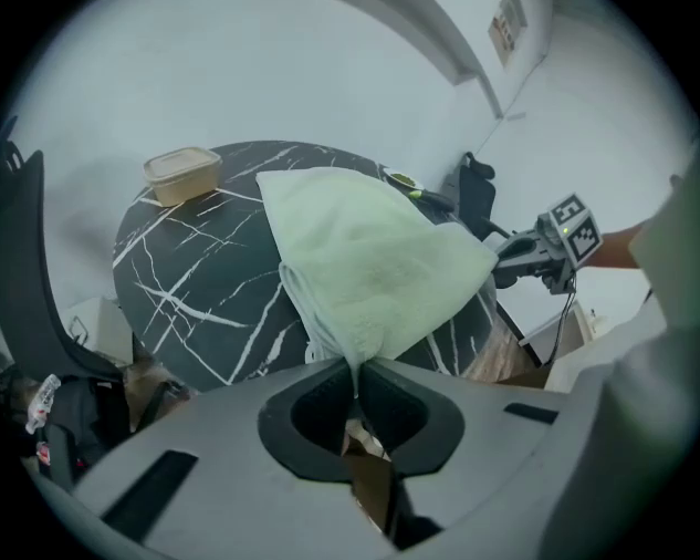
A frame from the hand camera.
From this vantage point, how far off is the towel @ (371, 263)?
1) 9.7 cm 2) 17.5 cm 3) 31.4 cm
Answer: 2) 17.5 cm
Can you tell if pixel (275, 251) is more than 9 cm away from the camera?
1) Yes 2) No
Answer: 1) Yes
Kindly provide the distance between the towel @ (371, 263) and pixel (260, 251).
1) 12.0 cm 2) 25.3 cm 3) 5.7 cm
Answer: 1) 12.0 cm
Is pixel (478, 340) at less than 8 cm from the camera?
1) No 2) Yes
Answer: 1) No
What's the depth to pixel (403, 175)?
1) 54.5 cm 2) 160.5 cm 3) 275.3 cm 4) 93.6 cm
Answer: 1) 54.5 cm
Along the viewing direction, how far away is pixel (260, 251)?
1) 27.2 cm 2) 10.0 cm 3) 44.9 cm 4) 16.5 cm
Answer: 4) 16.5 cm
